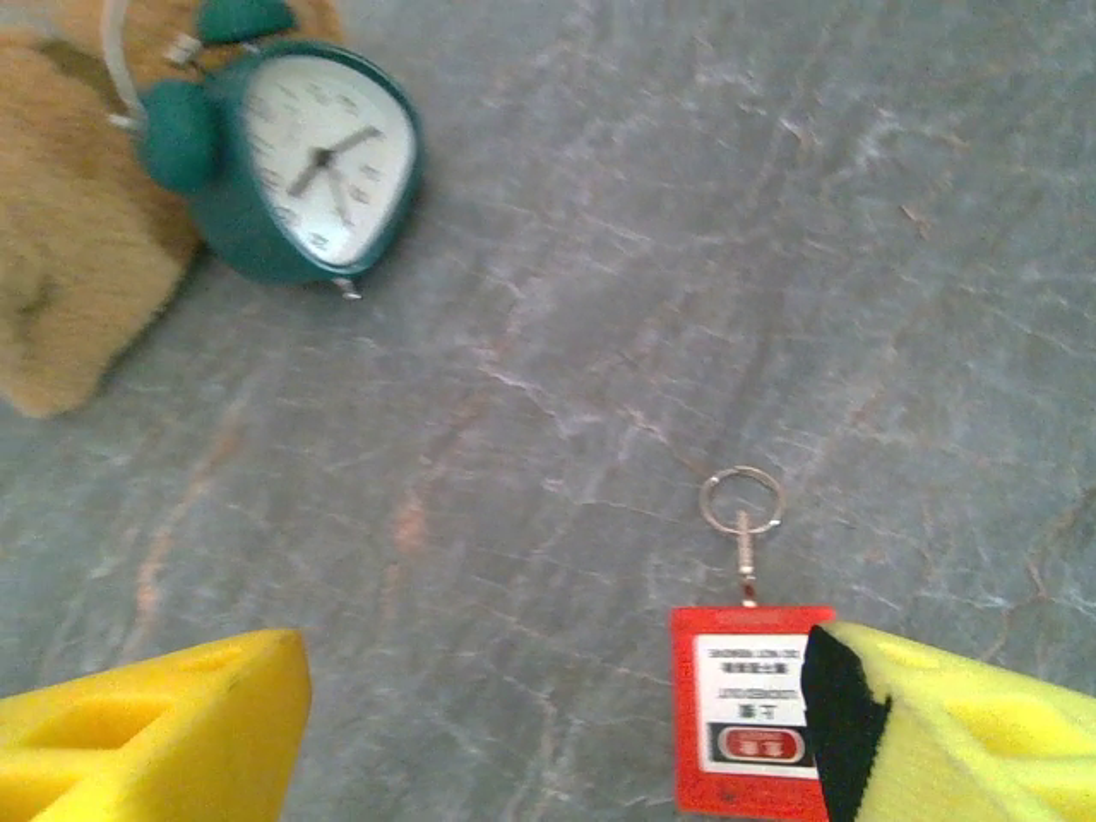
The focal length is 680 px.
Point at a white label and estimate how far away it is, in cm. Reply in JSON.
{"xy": [750, 709], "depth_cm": 15.3}
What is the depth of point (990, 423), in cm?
18.0
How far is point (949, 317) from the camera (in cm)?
19.5
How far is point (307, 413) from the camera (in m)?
0.264
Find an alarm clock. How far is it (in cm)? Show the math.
Location: (291, 146)
Edge pixels: (189, 210), (308, 41)
Apparent span = sqrt((308 - 189)^2 + (210 - 41)^2) = 207 px
True span: about 7.4 cm
Depth = focal length * true span / apparent span = 680 * 7.4 / 207 = 24.3 cm
